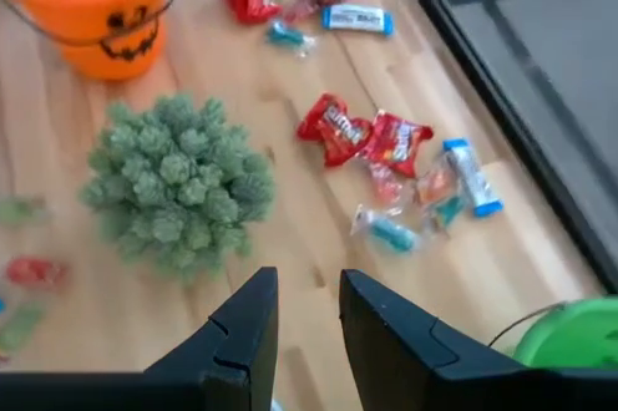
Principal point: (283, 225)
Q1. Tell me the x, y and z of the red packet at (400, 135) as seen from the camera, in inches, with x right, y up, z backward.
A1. [5.2, 3.8, -17.5]

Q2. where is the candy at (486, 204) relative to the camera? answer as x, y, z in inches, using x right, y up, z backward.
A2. [8.6, 0.7, -16.9]

